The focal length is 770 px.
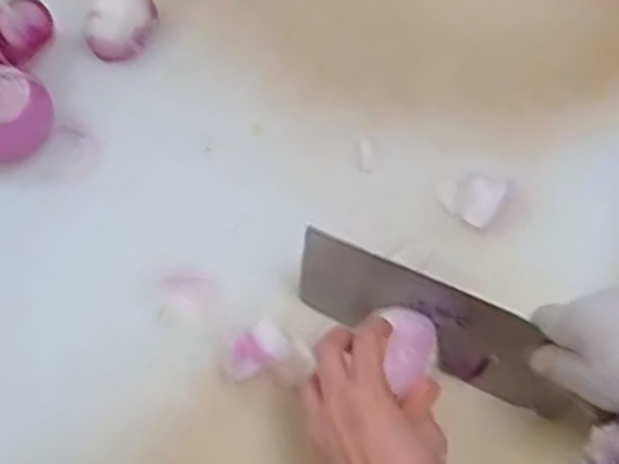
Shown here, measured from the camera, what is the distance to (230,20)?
72.2 cm

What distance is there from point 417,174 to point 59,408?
1.115ft

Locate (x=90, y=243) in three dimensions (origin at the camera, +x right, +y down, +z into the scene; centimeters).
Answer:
(-17.4, 1.0, 60.2)

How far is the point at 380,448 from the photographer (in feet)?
1.399

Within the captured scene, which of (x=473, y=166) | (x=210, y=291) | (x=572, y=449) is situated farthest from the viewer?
(x=473, y=166)

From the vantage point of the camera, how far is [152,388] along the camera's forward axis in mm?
554

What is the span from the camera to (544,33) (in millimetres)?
701

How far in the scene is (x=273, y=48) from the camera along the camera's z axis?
0.698 meters

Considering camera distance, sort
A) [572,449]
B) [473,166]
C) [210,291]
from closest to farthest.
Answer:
[572,449]
[210,291]
[473,166]

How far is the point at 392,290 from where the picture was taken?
0.527 meters

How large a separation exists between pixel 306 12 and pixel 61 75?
0.751 feet

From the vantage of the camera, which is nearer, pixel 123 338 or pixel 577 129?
pixel 123 338

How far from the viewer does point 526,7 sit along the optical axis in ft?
2.323

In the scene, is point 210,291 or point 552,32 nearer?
point 210,291

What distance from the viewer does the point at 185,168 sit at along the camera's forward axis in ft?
2.086

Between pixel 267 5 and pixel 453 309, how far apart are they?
0.362 metres

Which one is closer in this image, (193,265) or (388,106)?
(193,265)

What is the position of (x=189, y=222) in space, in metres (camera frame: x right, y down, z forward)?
(-0.096, -0.007, 0.611)

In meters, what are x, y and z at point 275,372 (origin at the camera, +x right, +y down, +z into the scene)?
(-0.025, 0.102, 0.550)

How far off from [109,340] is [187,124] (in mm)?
201

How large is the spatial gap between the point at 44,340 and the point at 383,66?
0.372 meters

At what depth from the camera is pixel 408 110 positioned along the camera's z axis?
67.5cm

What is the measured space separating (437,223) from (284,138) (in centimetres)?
15.1
